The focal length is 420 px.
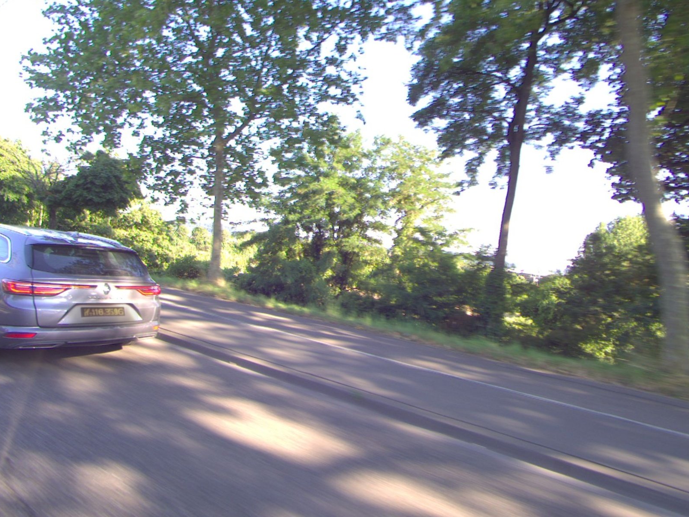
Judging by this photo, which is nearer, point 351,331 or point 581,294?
point 351,331

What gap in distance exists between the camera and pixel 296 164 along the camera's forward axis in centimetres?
988

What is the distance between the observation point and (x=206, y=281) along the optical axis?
11.8 meters

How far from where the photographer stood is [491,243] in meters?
15.8

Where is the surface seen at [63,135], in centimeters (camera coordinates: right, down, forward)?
(-742, -313, 1147)

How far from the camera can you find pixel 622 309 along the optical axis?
1289 cm

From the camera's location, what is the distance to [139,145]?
1288 centimetres

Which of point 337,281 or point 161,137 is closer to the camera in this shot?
point 161,137

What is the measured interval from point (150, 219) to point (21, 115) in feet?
73.9

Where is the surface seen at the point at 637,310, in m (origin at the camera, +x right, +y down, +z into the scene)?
(8.09, 1.38, 11.51)

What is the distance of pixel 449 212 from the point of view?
30321 mm

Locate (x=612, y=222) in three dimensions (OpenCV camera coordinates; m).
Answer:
(29.21, -3.74, 45.65)

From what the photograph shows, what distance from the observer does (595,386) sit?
584 centimetres

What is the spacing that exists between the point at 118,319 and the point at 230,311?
4.78 m

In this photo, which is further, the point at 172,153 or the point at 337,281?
the point at 337,281

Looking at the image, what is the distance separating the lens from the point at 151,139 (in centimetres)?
1268

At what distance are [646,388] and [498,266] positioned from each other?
28.0 feet

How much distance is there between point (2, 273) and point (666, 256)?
852 centimetres

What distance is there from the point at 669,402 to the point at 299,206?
24.8m

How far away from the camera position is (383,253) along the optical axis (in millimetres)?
34341

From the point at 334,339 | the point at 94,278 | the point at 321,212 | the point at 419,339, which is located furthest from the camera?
the point at 321,212

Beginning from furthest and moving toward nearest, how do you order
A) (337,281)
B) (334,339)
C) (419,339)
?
(337,281) → (419,339) → (334,339)

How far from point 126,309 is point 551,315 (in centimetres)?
3355
